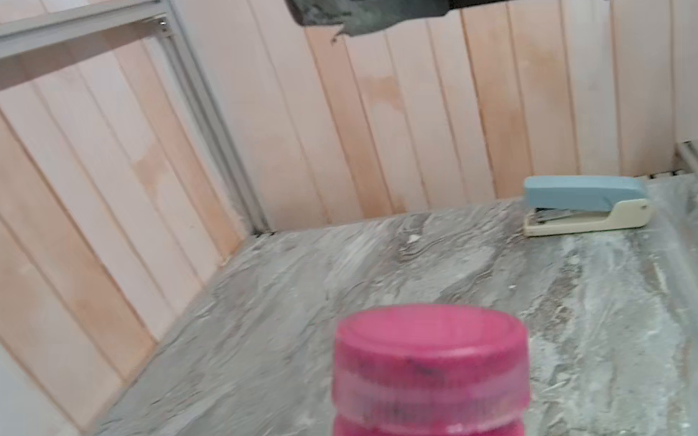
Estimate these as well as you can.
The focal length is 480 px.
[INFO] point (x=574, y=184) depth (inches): 20.6
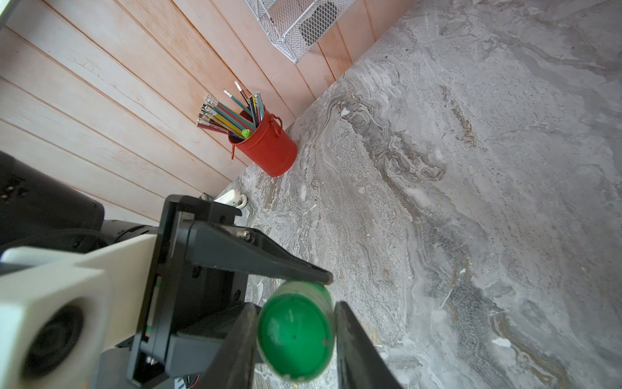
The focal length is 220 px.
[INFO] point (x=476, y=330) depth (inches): 8.5
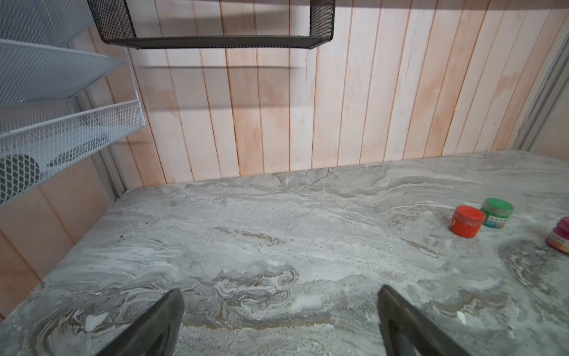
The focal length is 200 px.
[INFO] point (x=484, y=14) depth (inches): 18.4
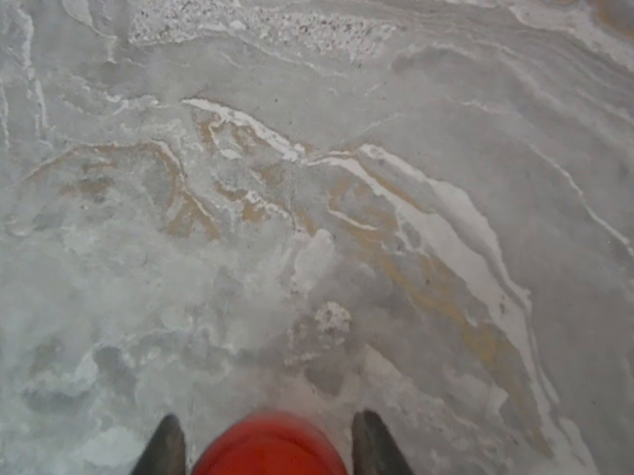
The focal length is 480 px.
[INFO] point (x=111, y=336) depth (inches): 5.2
